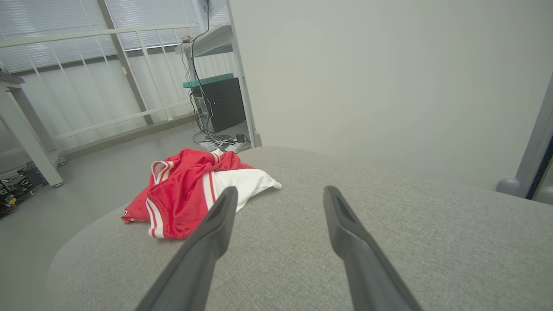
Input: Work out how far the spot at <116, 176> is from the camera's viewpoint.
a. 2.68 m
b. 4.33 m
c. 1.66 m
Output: c
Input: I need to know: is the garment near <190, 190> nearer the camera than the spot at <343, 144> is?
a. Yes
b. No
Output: a
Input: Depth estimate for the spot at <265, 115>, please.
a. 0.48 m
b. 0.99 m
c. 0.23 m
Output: b
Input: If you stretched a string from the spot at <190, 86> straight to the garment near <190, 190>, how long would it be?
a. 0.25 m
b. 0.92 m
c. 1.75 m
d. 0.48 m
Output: c
